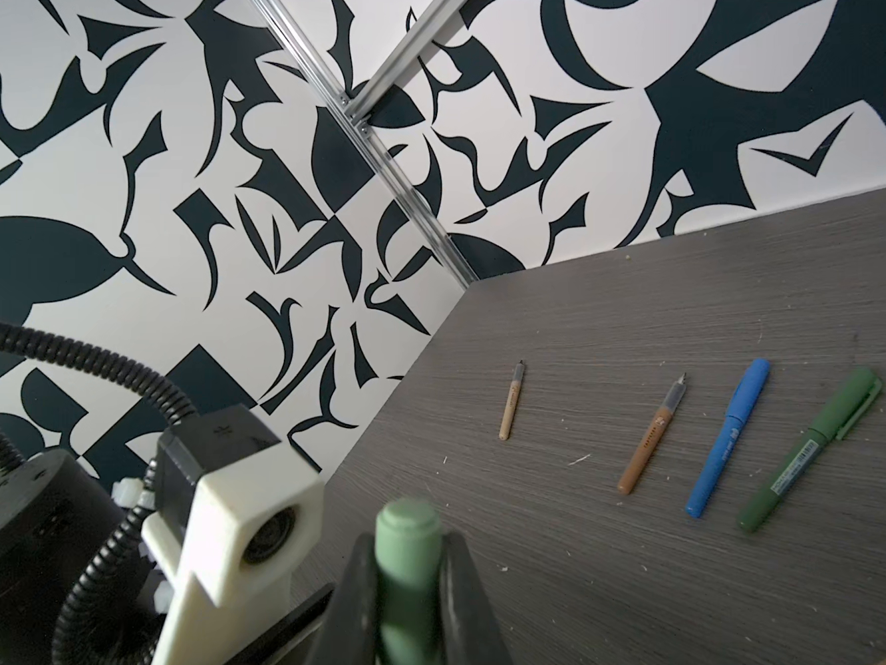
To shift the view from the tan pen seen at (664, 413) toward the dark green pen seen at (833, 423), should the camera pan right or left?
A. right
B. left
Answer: A
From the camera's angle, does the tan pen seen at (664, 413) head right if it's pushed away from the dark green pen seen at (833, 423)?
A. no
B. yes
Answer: A
